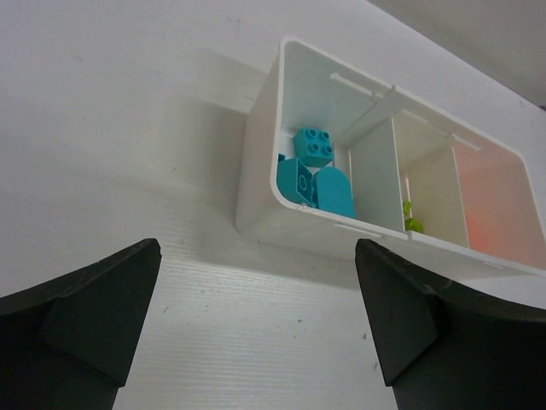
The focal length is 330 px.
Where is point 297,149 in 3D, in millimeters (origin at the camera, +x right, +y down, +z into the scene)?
(22, -60, 331)

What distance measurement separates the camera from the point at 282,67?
0.773ft

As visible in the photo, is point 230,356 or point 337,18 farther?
point 337,18

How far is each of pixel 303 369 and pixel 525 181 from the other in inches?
12.15

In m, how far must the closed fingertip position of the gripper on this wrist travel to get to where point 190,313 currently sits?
0.12

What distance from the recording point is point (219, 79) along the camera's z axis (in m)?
0.32

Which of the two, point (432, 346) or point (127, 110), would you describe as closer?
point (432, 346)

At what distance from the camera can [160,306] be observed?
232 millimetres

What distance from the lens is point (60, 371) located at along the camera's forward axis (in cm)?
7.9

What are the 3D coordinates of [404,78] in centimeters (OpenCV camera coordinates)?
(19.1, -19.4, 48.9)

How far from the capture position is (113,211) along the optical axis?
238 mm

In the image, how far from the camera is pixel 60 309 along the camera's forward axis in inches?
3.10

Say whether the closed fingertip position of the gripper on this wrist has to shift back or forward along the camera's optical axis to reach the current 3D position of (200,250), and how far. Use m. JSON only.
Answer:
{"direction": "forward", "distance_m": 0.109}

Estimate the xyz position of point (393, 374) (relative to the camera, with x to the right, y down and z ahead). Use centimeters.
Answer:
(3.8, 5.3, 10.6)

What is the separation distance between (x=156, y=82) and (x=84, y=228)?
0.465ft

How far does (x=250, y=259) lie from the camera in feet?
0.91

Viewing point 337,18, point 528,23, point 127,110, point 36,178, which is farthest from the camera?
point 528,23

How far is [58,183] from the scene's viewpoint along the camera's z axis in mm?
227

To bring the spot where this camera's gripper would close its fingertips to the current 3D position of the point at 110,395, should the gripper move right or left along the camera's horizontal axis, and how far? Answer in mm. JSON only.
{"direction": "left", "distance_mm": 46}

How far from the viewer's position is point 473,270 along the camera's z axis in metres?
0.32

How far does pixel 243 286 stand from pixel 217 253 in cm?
3.3

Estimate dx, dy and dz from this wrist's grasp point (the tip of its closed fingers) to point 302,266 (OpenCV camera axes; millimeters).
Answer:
(30, 35, 148)

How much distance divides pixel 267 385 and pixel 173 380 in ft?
0.23

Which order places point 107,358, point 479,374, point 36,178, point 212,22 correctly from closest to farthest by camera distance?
1. point 479,374
2. point 107,358
3. point 36,178
4. point 212,22

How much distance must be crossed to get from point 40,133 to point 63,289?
7.71 inches

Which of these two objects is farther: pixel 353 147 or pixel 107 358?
pixel 353 147

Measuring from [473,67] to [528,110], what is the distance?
0.539 ft
